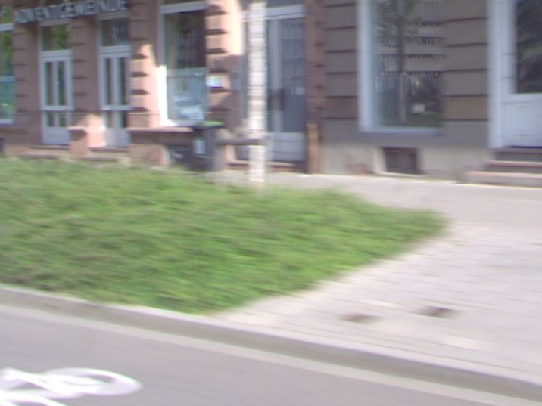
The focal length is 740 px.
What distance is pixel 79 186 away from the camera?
7.74 m

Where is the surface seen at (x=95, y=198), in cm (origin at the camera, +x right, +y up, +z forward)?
(-165, 6, 748)

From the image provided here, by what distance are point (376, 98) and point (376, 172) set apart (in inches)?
55.0

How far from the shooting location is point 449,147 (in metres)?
11.6

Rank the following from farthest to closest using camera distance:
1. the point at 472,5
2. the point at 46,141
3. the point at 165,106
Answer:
the point at 46,141, the point at 165,106, the point at 472,5

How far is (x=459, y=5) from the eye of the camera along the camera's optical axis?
1116cm

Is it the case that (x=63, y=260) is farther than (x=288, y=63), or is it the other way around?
(x=288, y=63)

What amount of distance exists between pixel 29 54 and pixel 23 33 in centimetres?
51

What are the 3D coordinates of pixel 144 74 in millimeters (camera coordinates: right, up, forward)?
(-2653, 2669, 16260)

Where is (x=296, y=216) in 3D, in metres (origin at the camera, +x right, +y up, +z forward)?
(0.26, -0.12, 7.15)

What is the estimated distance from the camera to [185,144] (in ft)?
52.3

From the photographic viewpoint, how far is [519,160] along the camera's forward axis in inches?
436

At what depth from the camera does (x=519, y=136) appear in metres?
11.2

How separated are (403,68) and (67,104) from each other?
28.0ft

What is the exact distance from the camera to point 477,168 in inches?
445

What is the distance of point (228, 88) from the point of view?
1471 cm

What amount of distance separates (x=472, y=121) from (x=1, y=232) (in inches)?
276

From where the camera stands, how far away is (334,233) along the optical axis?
23.5ft

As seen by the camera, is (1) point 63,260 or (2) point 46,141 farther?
(2) point 46,141

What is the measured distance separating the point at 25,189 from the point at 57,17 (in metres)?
11.5

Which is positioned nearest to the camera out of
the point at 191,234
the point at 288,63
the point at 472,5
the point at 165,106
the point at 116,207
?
the point at 191,234

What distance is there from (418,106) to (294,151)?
2.81 meters

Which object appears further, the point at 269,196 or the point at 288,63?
the point at 288,63
